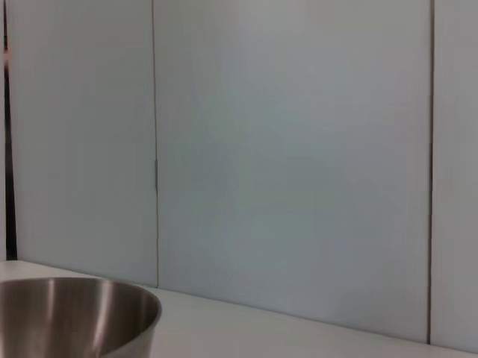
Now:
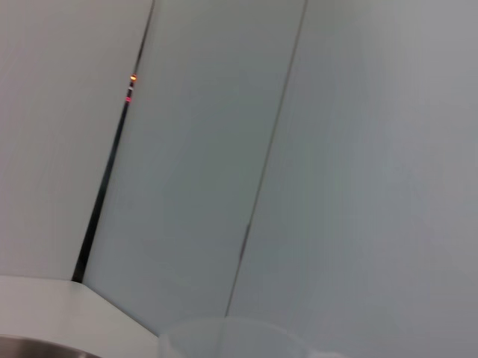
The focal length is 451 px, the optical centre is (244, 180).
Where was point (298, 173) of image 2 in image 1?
[183, 104]
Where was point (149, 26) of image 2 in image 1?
[4, 2]
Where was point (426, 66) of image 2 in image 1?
out of view
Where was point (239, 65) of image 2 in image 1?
[104, 20]
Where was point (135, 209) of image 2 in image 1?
[47, 178]
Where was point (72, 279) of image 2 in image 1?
[7, 259]
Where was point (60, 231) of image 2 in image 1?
out of view
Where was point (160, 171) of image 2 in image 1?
[61, 137]
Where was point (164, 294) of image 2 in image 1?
[99, 240]
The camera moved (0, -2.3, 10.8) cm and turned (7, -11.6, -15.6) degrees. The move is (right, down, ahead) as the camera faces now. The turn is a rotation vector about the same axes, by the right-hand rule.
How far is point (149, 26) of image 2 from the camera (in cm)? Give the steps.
Same point in image 1: (4, 2)
Lens distortion: small
Without the rotation = (4, 2) rotated by (-7, 11.6, 15.6) degrees = (160, 33)
Shift in x = 160 − 149 = 11 px
Pixels from centre = 160 − 244 = -84 px
Depth = (focal length × move right − pixels from centre × move ahead) ÷ shift = (451 × 0 − (-84) × 10.8) ÷ 11 = (0 − (-907.2)) ÷ 11 = 907.2 ÷ 11 = 82.5 cm
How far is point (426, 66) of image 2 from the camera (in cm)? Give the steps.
Same point in image 1: out of view, so can't triangulate
Estimated depth ≈ 46.7 cm
